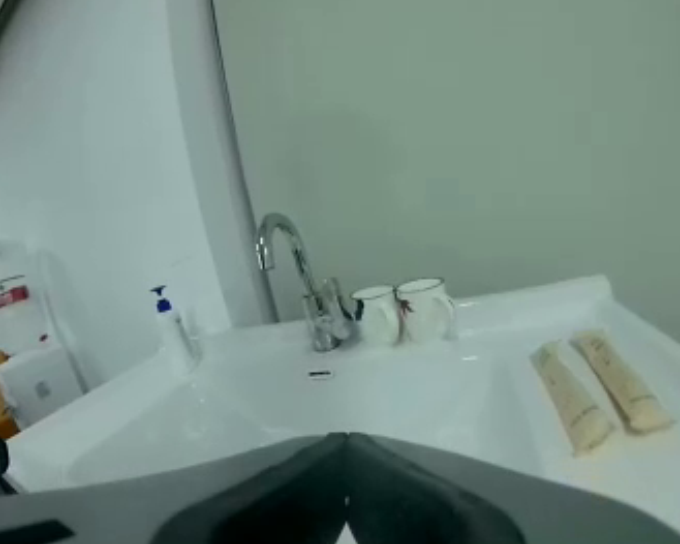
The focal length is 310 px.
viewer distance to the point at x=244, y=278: 30 inches
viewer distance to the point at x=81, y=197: 33 inches
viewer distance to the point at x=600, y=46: 18 inches
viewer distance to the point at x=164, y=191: 27 inches
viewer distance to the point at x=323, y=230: 29 inches
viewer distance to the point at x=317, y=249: 30 inches
